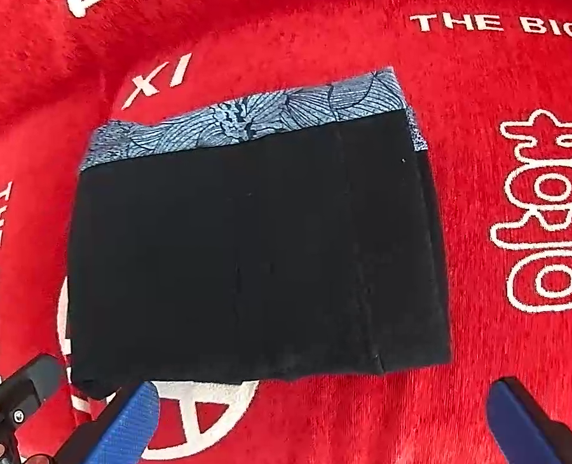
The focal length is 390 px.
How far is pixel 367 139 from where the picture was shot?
0.764 feet

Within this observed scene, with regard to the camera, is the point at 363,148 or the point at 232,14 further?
the point at 232,14

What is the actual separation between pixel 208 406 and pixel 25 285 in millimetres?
299

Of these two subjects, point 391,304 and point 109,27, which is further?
point 109,27

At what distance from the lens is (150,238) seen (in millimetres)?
261

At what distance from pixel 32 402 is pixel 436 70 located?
37.0cm

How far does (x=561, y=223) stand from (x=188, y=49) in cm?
43.0

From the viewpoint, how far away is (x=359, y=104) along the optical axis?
235 mm

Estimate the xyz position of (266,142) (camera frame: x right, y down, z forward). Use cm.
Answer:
(-1.3, -6.0, 25.8)

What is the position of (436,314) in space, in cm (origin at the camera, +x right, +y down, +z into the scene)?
(8.2, 4.4, 19.9)

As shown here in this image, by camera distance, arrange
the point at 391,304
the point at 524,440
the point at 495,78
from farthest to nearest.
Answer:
the point at 495,78 > the point at 391,304 > the point at 524,440

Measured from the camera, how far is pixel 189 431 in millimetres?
300

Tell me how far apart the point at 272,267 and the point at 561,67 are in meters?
0.33

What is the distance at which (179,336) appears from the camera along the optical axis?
0.794 feet

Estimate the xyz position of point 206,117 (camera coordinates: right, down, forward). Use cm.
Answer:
(-5.8, -8.3, 26.9)

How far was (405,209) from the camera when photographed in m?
0.22

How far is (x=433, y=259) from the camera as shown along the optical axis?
0.21m

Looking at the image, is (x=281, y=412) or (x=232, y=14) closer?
(x=281, y=412)

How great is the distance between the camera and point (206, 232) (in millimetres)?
254

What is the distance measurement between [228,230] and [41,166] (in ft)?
1.25

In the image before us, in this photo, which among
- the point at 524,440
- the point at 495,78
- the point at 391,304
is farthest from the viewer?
the point at 495,78

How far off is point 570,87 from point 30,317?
629 millimetres

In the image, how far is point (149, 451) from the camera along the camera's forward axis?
0.32m
